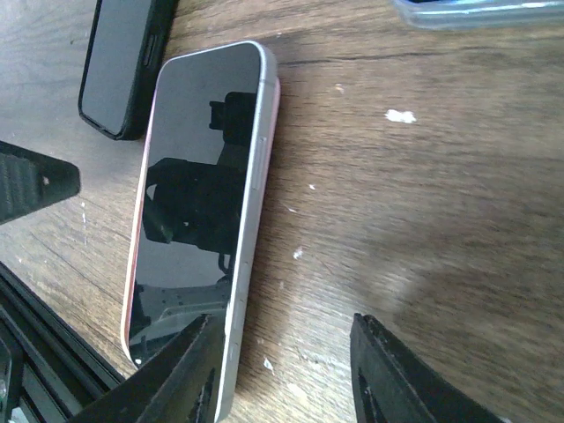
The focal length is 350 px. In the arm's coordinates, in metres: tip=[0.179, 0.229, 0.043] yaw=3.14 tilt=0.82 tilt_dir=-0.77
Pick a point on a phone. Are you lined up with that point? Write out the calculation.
Phone: at (208, 144)
Where the gripper would land, going straight down: (340, 317)
Offset right in the picture ≈ -0.046 m
Offset up in the picture ≈ 0.065 m
Picture right, in the arm's axes = (cos(yaw), sin(yaw)) = (cos(3.14), sin(3.14)) = (-1.000, 0.002)
Picture up, in the arm's axes = (-sin(yaw), cos(yaw)) = (-0.002, -1.000)
Move = offset right × picture right + offset up × picture up = -0.046 × (-1.000, 0.002) + 0.065 × (-0.002, -1.000) = (0.046, -0.065) m
Goal = tip + move = (0.179, 0.229) + (0.046, -0.065) = (0.225, 0.164) m
Distance to move = √(0.046² + (-0.065)²) = 0.080 m
Lined up (within 0.02 m)? 0.080 ≥ 0.02, so no
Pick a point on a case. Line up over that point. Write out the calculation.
Case: at (142, 114)
Where the gripper would land, going straight down: (340, 317)
Offset right in the picture ≈ -0.118 m
Offset up in the picture ≈ 0.099 m
Picture right, in the arm's axes = (cos(yaw), sin(yaw)) = (cos(3.14), sin(3.14)) = (-1.000, 0.002)
Picture up, in the arm's axes = (-sin(yaw), cos(yaw)) = (-0.002, -1.000)
Move = offset right × picture right + offset up × picture up = -0.118 × (-1.000, 0.002) + 0.099 × (-0.002, -1.000) = (0.118, -0.099) m
Goal = tip + move = (0.179, 0.229) + (0.118, -0.099) = (0.297, 0.130) m
Distance to move = √(0.118² + (-0.099)²) = 0.154 m
Lined up to begin with (within 0.02 m)? 0.154 ≥ 0.02, so no
